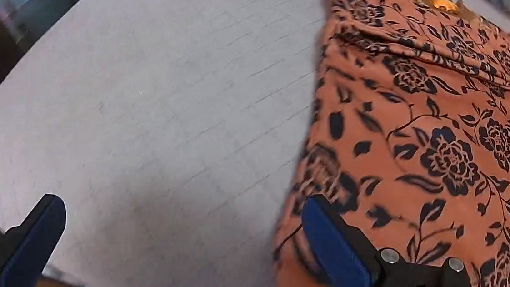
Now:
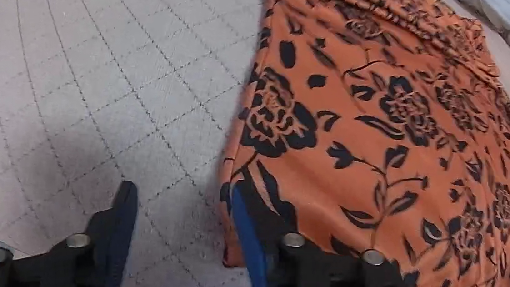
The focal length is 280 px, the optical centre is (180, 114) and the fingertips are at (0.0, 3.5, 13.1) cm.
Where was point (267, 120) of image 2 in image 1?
[316, 191]
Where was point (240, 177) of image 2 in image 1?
[289, 243]
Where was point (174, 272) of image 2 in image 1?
out of view
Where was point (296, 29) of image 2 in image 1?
[345, 98]
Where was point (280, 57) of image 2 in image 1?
[330, 129]
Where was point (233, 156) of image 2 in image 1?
[285, 225]
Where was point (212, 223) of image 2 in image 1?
[266, 278]
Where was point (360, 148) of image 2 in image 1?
[398, 207]
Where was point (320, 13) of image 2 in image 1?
[368, 72]
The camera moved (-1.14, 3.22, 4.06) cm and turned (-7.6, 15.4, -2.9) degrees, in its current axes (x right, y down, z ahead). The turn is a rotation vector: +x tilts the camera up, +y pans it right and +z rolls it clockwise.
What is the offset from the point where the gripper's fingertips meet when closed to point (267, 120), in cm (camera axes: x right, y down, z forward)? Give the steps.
Match in image 1: (316, 191)
Lens distortion: too large to triangulate
Estimated depth ≈ 17.9 cm
Right of the camera ≈ 5.8 cm
Down from the camera ≈ 0.4 cm
From the fingertips = (right, down, depth) − fingertips = (5.8, 0.4, 17.9) − (0.0, 3.5, 13.1) = (5.8, -3.1, 4.8) cm
Would the fingertips close on that exact spot? no
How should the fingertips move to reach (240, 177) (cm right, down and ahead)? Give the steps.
Match in image 1: (289, 243)
Lens distortion: too large to triangulate
Estimated depth ≈ 15.5 cm
Right of the camera = (x − centre x) × depth ÷ focal length = (240 − 180) × 15.5 ÷ 280 = 3.3 cm
Down from the camera = (y − centre y) × depth ÷ focal length = (177 − 114) × 15.5 ÷ 280 = 3.5 cm
From the fingertips = (right, down, depth) − fingertips = (3.3, 3.5, 15.5) − (0.0, 3.5, 13.1) = (3.3, 0.0, 2.4) cm
Would the fingertips close on that exact spot? no
